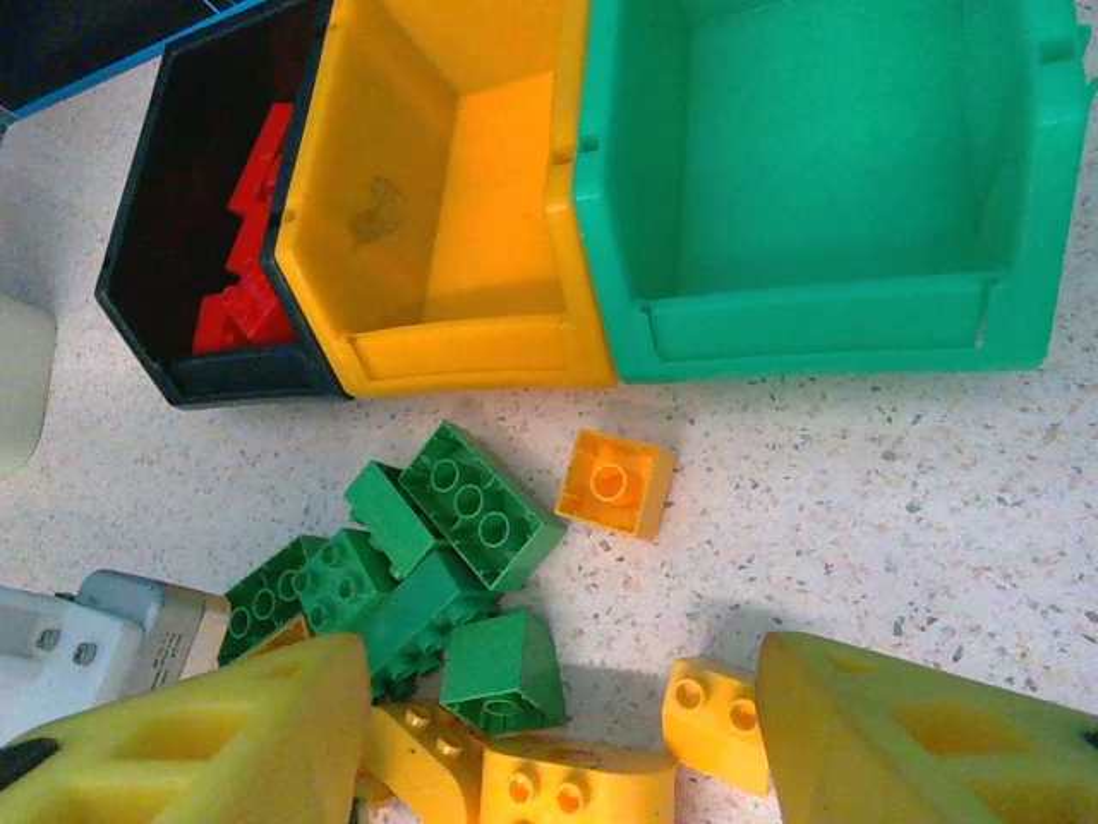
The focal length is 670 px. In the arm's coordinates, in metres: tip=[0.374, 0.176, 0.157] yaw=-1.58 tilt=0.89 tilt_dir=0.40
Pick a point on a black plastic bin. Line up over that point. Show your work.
Black plastic bin: pixel (148, 290)
Spot straight below the gripper: (758, 660)
Offset right in the image ≈ -0.257 m
Offset up in the image ≈ 0.167 m
Image right, in the arm's axes = (cos(yaw), sin(yaw)) = (cos(-1.58), sin(-1.58)) = (-0.009, -1.000)
Image up, in the arm's axes = (-sin(yaw), cos(yaw)) = (1.000, -0.009)
Move = offset right * image right + offset up * image up = -0.257 * (-0.009, -1.000) + 0.167 * (1.000, -0.009) = (0.169, 0.255) m
Target = tip + move = (0.374, 0.176) + (0.169, 0.255) = (0.543, 0.431) m
Distance to move = sqrt(0.169^2 + 0.255^2) = 0.306 m
Lined up before moving (within 0.02 m)? 0.306 >= 0.02, so no
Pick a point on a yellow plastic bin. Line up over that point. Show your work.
Yellow plastic bin: pixel (462, 351)
Spot straight below the gripper: (758, 660)
Offset right in the image ≈ -0.088 m
Offset up in the image ≈ 0.108 m
Image right, in the arm's axes = (cos(yaw), sin(yaw)) = (cos(-1.58), sin(-1.58)) = (-0.009, -1.000)
Image up, in the arm's axes = (-sin(yaw), cos(yaw)) = (1.000, -0.009)
Move = offset right * image right + offset up * image up = -0.088 * (-0.009, -1.000) + 0.108 * (1.000, -0.009) = (0.109, 0.087) m
Target = tip + move = (0.374, 0.176) + (0.109, 0.087) = (0.483, 0.263) m
Distance to move = sqrt(0.109^2 + 0.087^2) = 0.139 m
Lined up before moving (within 0.02 m)? 0.139 >= 0.02, so no
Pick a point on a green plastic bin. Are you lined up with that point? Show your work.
Green plastic bin: pixel (807, 325)
Spot straight below the gripper: (758, 660)
Offset right in the image ≈ 0.031 m
Offset up in the image ≈ 0.092 m
Image right, in the arm's axes = (cos(yaw), sin(yaw)) = (cos(-1.58), sin(-1.58)) = (-0.009, -1.000)
Image up, in the arm's axes = (-sin(yaw), cos(yaw)) = (1.000, -0.009)
Move = offset right * image right + offset up * image up = 0.031 * (-0.009, -1.000) + 0.092 * (1.000, -0.009) = (0.092, -0.032) m
Target = tip + move = (0.374, 0.176) + (0.092, -0.032) = (0.466, 0.144) m
Distance to move = sqrt(0.092^2 + (-0.032)^2) = 0.097 m
Lined up (within 0.02 m)? 0.097 >= 0.02, so no
